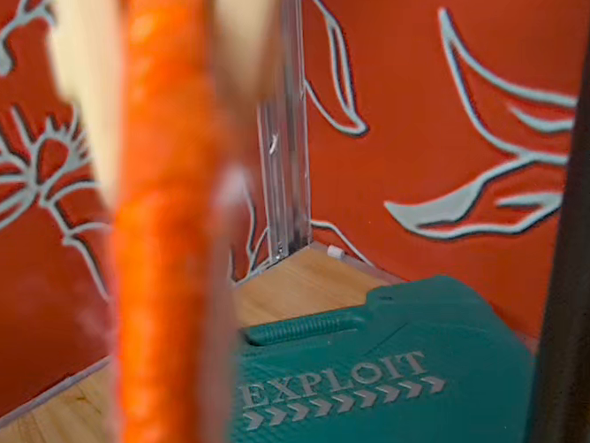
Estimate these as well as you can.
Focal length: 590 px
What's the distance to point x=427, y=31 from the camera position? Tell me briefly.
Relative to the camera, point x=427, y=31 sits at a depth of 49.1 cm.
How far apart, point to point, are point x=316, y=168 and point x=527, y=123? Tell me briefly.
The actual distance between point x=316, y=168 and point x=527, y=123 is close to 21.3 cm.
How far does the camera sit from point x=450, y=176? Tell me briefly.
In this image, the depth of point x=450, y=176 is roughly 52.3 cm.
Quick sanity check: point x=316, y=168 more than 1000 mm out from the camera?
no
